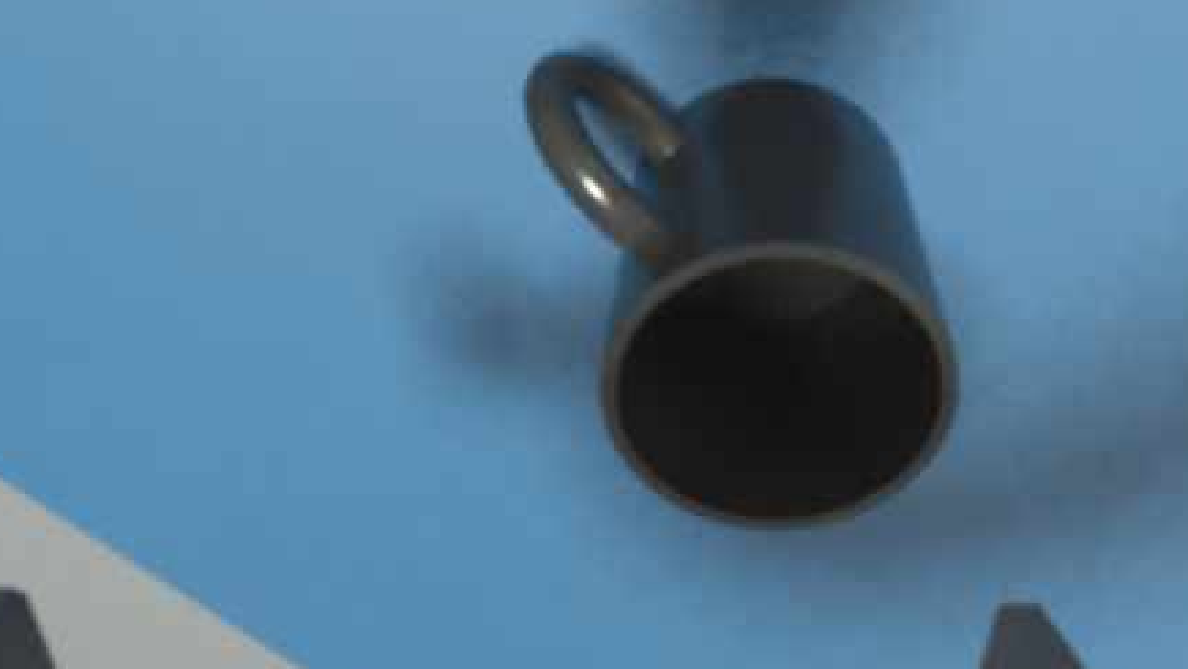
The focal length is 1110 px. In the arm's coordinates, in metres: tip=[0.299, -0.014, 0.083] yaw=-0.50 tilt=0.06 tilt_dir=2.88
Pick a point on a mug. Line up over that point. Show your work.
Mug: pixel (755, 342)
Where the gripper would land: (642, 22)
Gap right in the image ≈ 0.031 m
Gap up in the image ≈ -0.077 m
Image right, in the arm's axes = (cos(yaw), sin(yaw)) = (cos(-0.50), sin(-0.50)) = (0.878, -0.479)
Image up, in the arm's axes = (-sin(yaw), cos(yaw)) = (0.479, 0.878)
Move = gap right · image right + gap up · image up = 0.031 · (0.878, -0.479) + (-0.077) · (0.479, 0.878) = (-0.010, -0.082) m
Target = tip + move = (0.299, -0.014) + (-0.010, -0.082) = (0.289, -0.096) m
Length of the move = √((-0.010)² + (-0.082)²) = 0.083 m
Lined up before moving (within 0.02 m)? 0.083 ≥ 0.02, so no
